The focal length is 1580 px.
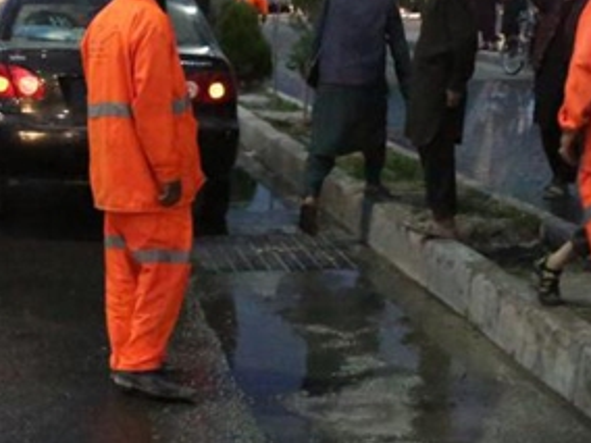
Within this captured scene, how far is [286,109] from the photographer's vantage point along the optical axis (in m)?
17.0

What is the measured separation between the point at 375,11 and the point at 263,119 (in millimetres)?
5926

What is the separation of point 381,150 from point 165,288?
4.08 metres

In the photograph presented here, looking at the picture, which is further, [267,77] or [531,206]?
[267,77]

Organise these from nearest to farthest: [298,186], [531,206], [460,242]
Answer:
[460,242], [531,206], [298,186]

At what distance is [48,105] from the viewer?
9.87 meters

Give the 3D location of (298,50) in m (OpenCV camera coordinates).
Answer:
(0.03, -1.69, 15.66)

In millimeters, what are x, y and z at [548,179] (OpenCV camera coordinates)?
(2061, -340, 12963)

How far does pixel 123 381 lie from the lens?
6.10 metres

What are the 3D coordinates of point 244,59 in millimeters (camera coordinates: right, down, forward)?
(-648, -2060, 20054)

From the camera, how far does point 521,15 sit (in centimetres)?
2864

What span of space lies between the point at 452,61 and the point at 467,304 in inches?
59.9

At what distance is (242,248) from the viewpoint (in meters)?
9.63

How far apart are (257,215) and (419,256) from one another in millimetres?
2802

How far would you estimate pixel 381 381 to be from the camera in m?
6.49

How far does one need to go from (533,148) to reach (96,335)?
8.95m

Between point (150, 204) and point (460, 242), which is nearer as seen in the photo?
point (150, 204)

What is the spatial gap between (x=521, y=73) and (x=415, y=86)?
18408 millimetres

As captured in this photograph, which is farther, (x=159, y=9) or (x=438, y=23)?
(x=438, y=23)

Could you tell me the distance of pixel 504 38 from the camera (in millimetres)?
28884

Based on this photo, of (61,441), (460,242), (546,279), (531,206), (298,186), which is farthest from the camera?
(298,186)

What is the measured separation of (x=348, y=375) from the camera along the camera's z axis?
6587 millimetres

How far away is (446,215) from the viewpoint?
8.46 meters
